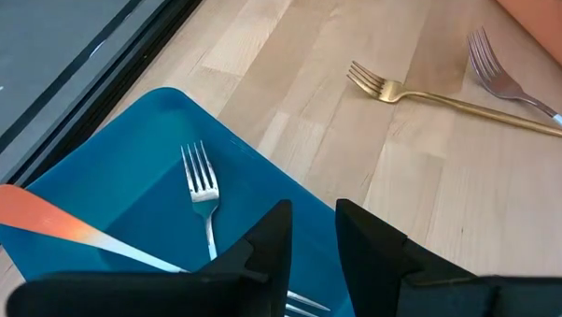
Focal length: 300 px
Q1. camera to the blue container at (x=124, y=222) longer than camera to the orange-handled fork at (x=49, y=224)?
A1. Yes.

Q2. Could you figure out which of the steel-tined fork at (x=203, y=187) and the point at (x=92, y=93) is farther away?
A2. the point at (x=92, y=93)

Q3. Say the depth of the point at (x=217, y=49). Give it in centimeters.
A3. Looks like 31.1 cm.

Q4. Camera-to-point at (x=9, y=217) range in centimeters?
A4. It's 16.5 cm away.

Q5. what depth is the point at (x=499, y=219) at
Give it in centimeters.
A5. Roughly 20.6 cm from the viewpoint.

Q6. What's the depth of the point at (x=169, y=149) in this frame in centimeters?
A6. That's 23.6 cm.

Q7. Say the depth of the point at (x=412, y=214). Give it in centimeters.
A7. The depth is 21.3 cm.

